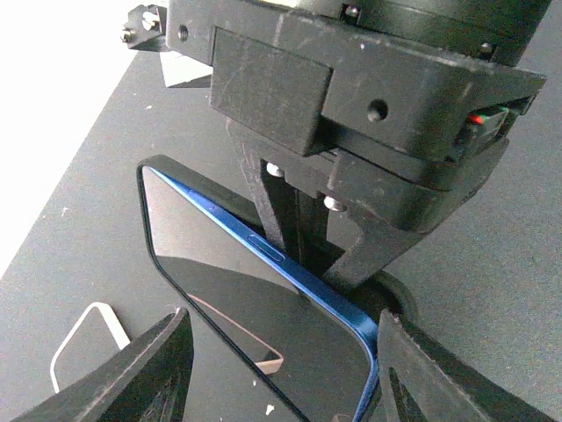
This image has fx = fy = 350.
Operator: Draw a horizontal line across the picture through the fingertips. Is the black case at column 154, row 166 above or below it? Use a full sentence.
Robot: In the picture, the black case at column 154, row 166 is above the fingertips.
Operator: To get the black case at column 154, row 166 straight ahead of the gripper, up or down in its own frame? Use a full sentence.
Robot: For pointing at the black case at column 154, row 166, the required vertical shift in the gripper's frame is up.
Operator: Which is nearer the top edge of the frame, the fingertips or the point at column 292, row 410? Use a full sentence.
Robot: The fingertips are closer to the top edge than the point at column 292, row 410.
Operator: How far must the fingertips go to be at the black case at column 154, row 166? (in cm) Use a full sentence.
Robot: Measured at the fingertips, my distance to the black case at column 154, row 166 is 9.9 cm.
